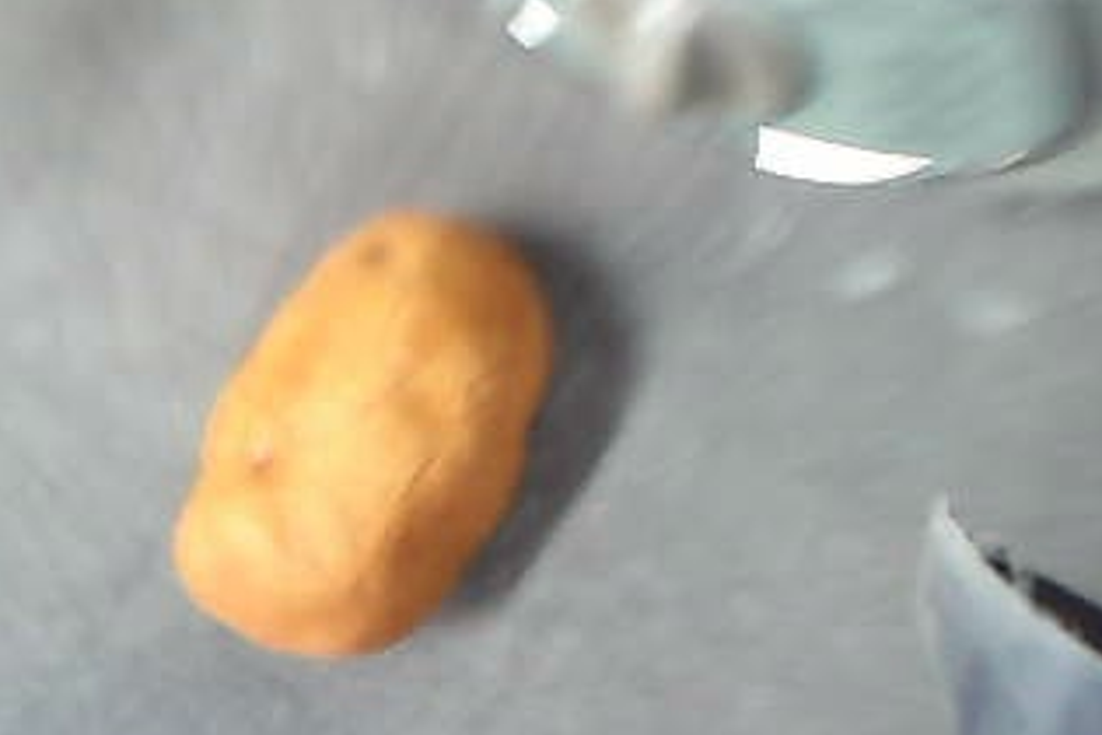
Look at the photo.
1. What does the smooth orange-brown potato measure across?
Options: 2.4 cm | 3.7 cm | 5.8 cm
5.8 cm
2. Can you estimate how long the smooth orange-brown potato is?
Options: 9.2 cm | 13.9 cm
9.2 cm
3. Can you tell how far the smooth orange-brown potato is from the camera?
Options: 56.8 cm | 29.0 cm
29.0 cm
